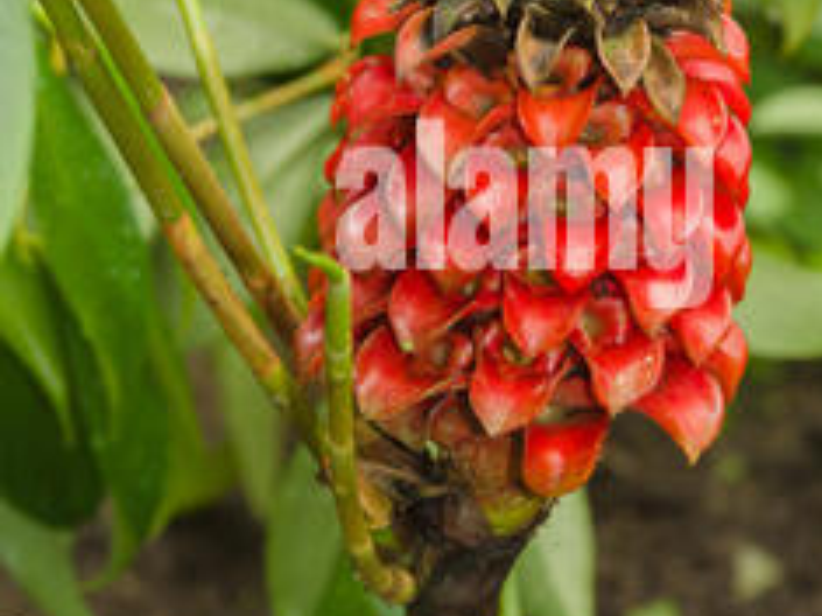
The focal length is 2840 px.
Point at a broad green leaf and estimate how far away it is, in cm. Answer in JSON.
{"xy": [92, 239], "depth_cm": 77.1}
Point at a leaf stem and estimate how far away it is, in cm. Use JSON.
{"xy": [159, 187], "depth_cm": 62.9}
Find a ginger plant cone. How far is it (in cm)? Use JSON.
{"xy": [512, 292], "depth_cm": 62.3}
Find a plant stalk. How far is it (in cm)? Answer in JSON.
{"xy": [229, 124], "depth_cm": 67.5}
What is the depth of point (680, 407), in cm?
64.6
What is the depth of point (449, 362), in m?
0.64
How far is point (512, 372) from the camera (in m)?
0.63
